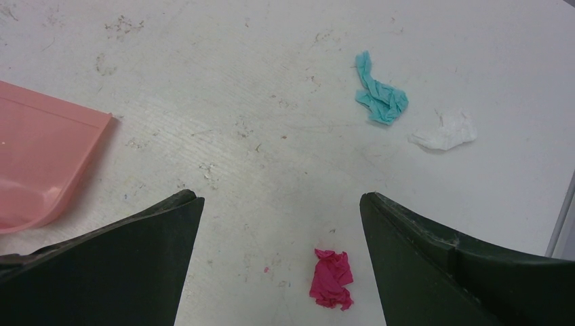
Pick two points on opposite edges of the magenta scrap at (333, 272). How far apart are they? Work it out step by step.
True size ~ 5.1 cm
Endpoints: (329, 307), (336, 253)
Size in the image = sqrt((336 - 329)**2 + (307 - 253)**2) = 54 px
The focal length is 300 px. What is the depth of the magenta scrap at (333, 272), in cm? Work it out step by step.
Distance from the camera = focal length * true size / size in the image = 300 * 5.1 / 54 = 28.3 cm
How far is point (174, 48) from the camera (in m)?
0.307
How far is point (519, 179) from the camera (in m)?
0.330
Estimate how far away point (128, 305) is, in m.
0.081
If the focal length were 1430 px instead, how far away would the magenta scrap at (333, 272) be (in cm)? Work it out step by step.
Distance from the camera = focal length * true size / size in the image = 1430 * 5.1 / 54 = 135.1 cm
